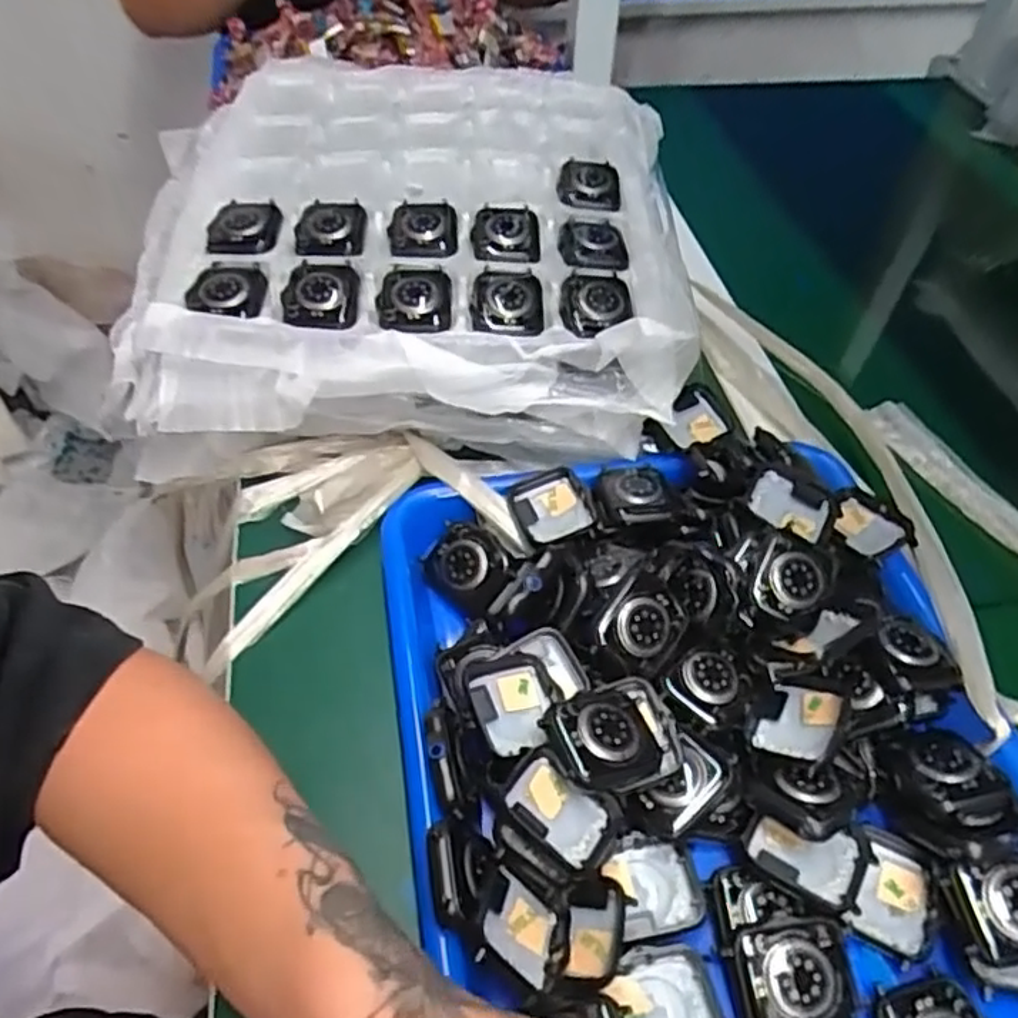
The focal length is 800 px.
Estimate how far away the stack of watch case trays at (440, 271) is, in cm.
52.4
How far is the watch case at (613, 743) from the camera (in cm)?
31.8
